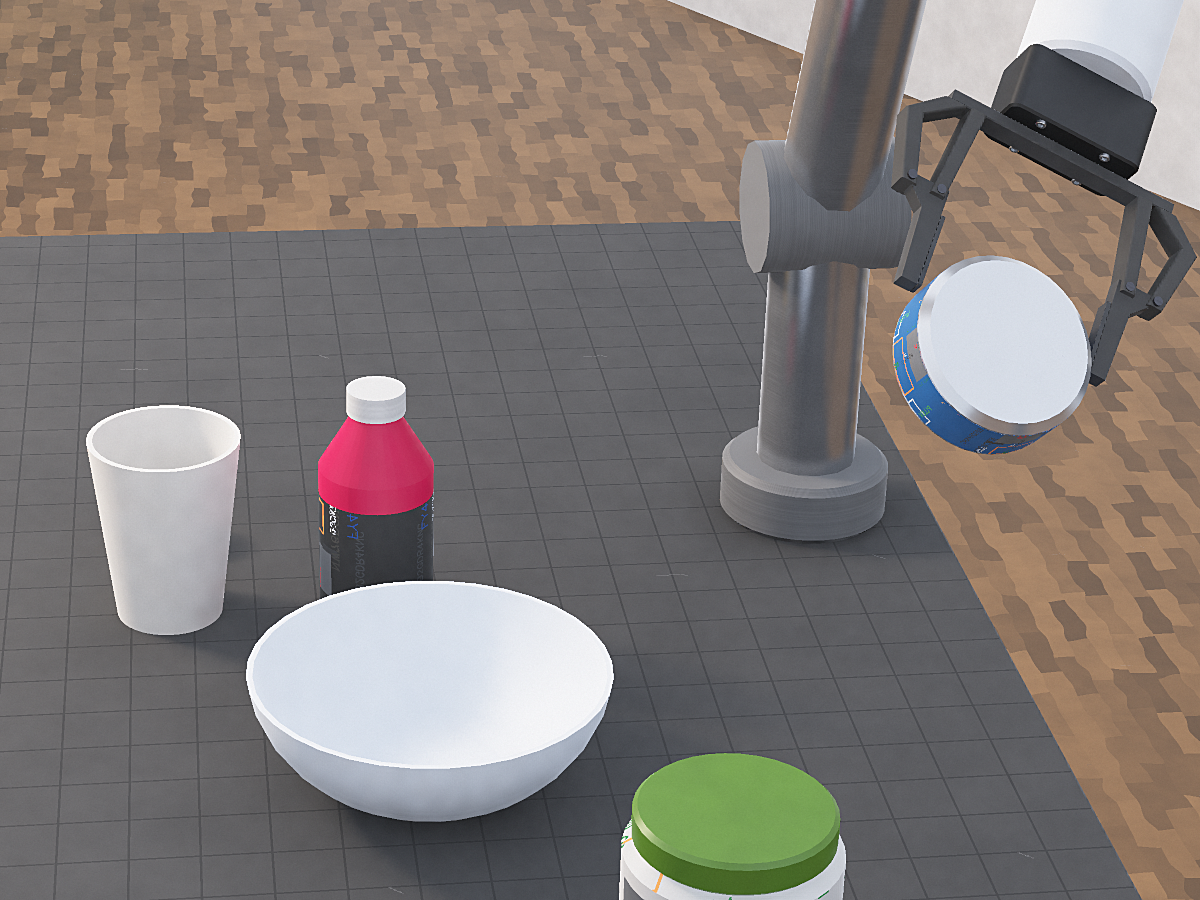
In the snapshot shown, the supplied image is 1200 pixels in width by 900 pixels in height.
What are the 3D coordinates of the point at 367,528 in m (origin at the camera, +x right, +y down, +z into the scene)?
(-0.119, 0.040, 1.420)

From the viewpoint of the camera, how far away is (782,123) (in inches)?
169.21

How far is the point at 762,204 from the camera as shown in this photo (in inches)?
59.71

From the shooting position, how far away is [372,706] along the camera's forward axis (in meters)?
1.392

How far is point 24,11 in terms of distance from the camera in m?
4.678

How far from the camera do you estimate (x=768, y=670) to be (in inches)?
57.37

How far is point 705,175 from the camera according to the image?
4.080 meters

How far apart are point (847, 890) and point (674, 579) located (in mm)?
302

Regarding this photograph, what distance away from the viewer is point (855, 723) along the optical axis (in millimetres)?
1413

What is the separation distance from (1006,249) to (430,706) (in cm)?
257.6

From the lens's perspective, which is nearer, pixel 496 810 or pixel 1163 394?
pixel 496 810

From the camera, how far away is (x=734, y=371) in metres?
1.796

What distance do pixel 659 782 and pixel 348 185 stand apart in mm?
2948

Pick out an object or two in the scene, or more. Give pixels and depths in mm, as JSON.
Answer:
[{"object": "can", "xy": [991, 355], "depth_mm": 1221}, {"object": "cup", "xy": [166, 512], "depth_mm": 1427}]

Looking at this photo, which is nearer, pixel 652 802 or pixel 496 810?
pixel 652 802

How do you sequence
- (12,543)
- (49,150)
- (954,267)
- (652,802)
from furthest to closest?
(49,150) > (12,543) > (954,267) > (652,802)

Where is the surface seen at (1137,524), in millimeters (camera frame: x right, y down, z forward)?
(604, 84, 3122)

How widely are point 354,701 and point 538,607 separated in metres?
0.103
